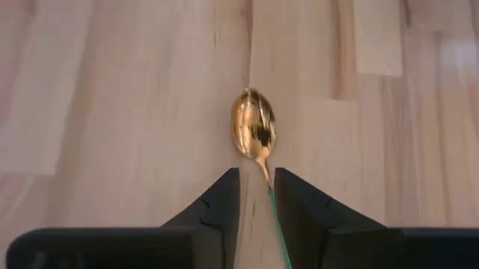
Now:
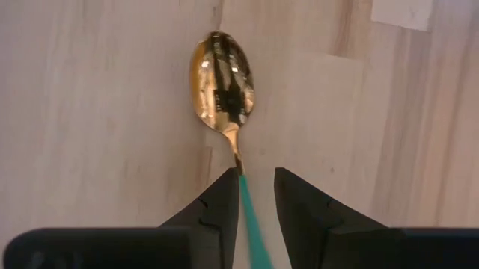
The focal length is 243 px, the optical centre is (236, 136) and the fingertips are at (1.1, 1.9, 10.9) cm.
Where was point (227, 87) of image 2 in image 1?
[257, 123]
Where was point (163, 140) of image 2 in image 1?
[212, 168]
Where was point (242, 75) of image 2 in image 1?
[267, 113]
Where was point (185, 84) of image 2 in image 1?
[227, 126]
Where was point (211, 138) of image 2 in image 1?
[247, 165]
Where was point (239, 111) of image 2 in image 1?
[267, 140]
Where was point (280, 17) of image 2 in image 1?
[290, 75]
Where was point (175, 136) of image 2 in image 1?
[221, 165]
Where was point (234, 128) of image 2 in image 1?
[265, 154]
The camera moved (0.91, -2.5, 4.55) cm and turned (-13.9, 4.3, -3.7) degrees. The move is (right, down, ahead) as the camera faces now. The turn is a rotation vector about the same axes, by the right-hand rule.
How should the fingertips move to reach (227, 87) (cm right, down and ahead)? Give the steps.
Match in image 1: (257, 123)
Lens distortion: small
Without the rotation = (257, 123) rotated by (13.9, -4.3, 3.7) degrees = (242, 63)
Disparity in y = 63 - 87 = -24 px
Pixels from centre = 63 - 136 = -73 px
Depth = (focal length * move down - pixels from centre * move ahead) / disparity = (243 * (-2.5) - (-73) * 4.55) / (-24) = (-607.5 - (-332.15)) / (-24) = -275.35 / (-24) = 11.5 cm
Right of the camera = (x - centre x) * depth / focal length = (227 - 236) * 11.5 / 243 = -0.4 cm
Down from the camera = (y - centre y) * depth / focal length = (87 - 136) * 11.5 / 243 = -2.3 cm
Offset = (right, down, depth) - fingertips = (-0.4, -2.3, 11.5) - (1.1, 1.9, 10.9) = (-1.5, -4.2, 0.6) cm
Would closing now pinch that exact spot? no
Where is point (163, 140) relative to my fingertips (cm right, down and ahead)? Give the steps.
Match in image 1: (212, 168)
Lens distortion: small
Without the rotation = (212, 168) rotated by (13.9, -4.3, 3.7) degrees = (193, 107)
Disparity in y = 107 - 140 = -33 px
Pixels from centre = 107 - 136 = -29 px
Depth = (focal length * move down - pixels from centre * move ahead) / disparity = (243 * (-2.5) - (-29) * 4.55) / (-33) = (-607.5 - (-131.95)) / (-33) = -475.55 / (-33) = 14.4 cm
Right of the camera = (x - centre x) * depth / focal length = (163 - 236) * 14.4 / 243 = -4.3 cm
Down from the camera = (y - centre y) * depth / focal length = (140 - 136) * 14.4 / 243 = 0.2 cm
Offset = (right, down, depth) - fingertips = (-4.3, 0.2, 14.4) - (1.1, 1.9, 10.9) = (-5.4, -1.7, 3.5) cm
Would closing now pinch that exact spot? no
